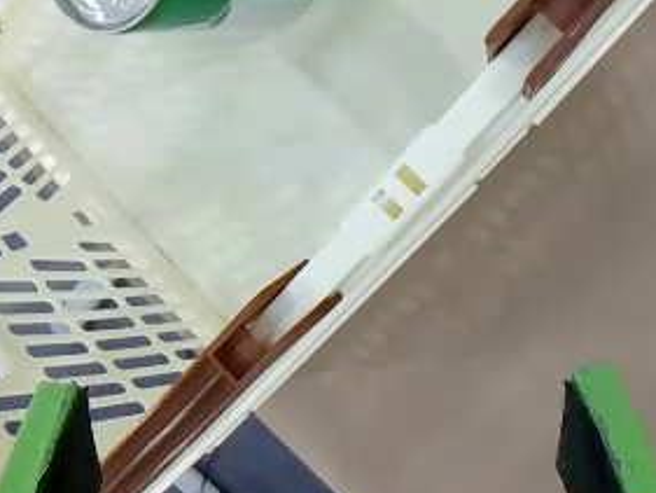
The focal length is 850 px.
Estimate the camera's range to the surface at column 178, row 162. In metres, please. 0.419
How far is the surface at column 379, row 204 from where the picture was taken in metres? 0.180
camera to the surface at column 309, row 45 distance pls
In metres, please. 0.381
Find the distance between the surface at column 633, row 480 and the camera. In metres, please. 0.108
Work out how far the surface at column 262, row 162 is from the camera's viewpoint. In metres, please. 0.403
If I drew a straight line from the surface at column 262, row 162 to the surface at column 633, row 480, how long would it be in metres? 0.313
